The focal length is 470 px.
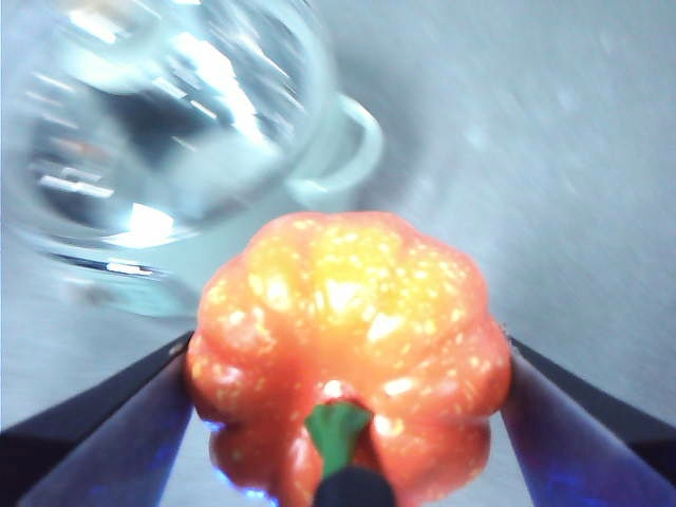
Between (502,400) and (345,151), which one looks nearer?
(502,400)

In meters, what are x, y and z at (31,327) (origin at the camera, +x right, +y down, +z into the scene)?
(-0.267, 0.064, 0.405)

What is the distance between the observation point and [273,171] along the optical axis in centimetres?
27.6

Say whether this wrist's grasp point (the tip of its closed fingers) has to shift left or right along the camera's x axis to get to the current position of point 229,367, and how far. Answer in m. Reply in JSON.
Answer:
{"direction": "left", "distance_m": 0.022}

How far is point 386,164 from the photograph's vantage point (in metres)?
0.433

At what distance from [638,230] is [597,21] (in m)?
0.232

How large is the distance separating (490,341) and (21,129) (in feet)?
1.199

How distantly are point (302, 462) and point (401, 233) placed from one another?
5.0 centimetres

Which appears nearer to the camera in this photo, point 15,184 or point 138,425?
point 138,425

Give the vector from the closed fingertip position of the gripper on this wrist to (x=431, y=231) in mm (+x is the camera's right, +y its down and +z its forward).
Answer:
(71, -43, 265)

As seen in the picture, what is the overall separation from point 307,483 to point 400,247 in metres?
0.049

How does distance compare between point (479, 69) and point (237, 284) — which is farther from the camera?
point (479, 69)

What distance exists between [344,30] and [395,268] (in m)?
0.478

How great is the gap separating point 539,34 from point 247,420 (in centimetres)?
50.5

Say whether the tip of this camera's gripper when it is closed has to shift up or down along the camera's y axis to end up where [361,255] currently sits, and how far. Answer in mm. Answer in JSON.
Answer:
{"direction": "up", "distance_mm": 25}

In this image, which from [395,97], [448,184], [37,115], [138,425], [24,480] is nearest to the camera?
[24,480]

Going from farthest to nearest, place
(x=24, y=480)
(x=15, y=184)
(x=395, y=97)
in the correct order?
1. (x=395, y=97)
2. (x=15, y=184)
3. (x=24, y=480)

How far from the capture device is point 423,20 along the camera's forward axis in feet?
1.646

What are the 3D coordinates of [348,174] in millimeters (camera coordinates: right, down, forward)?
(1, -47, 288)

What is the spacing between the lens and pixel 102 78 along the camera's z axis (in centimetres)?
27.6

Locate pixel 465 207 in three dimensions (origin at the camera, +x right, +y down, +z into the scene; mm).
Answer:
(101, -38, 404)

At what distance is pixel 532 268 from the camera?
0.373m

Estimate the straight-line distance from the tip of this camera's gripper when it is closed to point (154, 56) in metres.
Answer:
0.228

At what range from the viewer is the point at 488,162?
1.377ft

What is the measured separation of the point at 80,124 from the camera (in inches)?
14.72

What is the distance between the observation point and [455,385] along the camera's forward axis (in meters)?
0.088

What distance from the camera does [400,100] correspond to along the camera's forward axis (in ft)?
1.512
